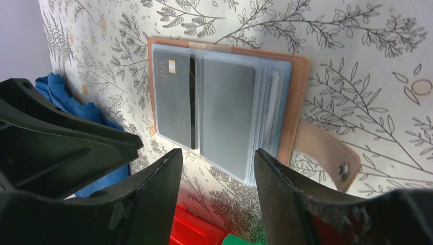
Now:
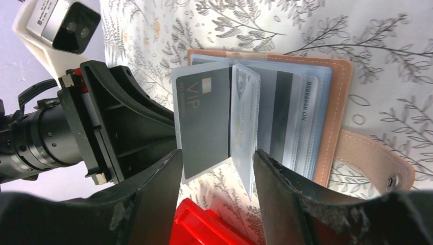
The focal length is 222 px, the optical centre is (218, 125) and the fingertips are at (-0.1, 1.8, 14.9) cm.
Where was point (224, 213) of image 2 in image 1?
[189, 204]
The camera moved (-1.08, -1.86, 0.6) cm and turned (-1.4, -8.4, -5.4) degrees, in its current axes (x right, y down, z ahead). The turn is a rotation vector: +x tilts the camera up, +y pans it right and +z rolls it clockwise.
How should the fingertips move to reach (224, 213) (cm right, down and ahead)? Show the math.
Same point in image 1: (189, 204)
Lens distortion: small
With the camera's turn undone = (189, 204) rotated by (1.4, 8.4, 5.4) degrees = (215, 196)
Shift in y = 196 - 213 = -17 px
Pixels from centre = 196 - 125 = 71 px
Depth = (focal length · move down - pixels from centre · move ahead) / shift = (222 · (-1.86) - 71 · 0.6) / (-17) = (-412.92 - 42.6) / (-17) = -455.52 / (-17) = 26.8 cm
Right of the camera = (x - centre x) · depth / focal length = (224 - 218) · 26.8 / 222 = 0.7 cm
Down from the camera = (y - centre y) · depth / focal length = (213 - 125) · 26.8 / 222 = 10.6 cm
Offset = (right, down, depth) - fingertips = (0.7, 10.6, 26.8) - (-0.1, 1.8, 14.9) = (0.8, 8.8, 11.9) cm
Between the fingers? no
